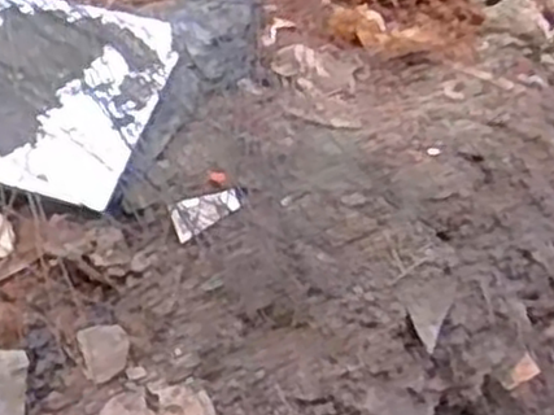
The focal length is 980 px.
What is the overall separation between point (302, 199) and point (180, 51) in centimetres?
22.2

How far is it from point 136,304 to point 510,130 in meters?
0.439

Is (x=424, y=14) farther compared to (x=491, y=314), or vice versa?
(x=424, y=14)

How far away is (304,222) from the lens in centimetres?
95.5

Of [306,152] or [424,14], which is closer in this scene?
[306,152]

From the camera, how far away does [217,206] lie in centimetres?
94.1

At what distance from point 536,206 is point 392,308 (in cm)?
23.2

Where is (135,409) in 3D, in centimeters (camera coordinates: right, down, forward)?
(-13.5, 19.3, 93.2)

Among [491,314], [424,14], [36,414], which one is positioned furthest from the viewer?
[424,14]

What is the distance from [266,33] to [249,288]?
1.042 feet

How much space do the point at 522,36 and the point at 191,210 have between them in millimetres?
661

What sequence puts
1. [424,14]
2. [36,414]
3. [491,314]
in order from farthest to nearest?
[424,14], [491,314], [36,414]

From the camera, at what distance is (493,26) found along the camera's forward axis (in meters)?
1.398

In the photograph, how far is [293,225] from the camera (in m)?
0.955

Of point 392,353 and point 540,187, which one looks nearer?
point 392,353

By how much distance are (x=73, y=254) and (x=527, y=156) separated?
0.496 metres

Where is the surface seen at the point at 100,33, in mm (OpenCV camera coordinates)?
(-193, -192, 1058)

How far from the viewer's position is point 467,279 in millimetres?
1003

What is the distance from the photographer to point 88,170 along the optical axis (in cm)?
96.0

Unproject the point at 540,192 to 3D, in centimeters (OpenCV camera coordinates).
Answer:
(27.8, -1.6, 108.7)

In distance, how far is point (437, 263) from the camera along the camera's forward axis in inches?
38.28

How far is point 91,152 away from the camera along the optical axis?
97.1 cm

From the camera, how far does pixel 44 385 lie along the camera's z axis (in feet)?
3.109
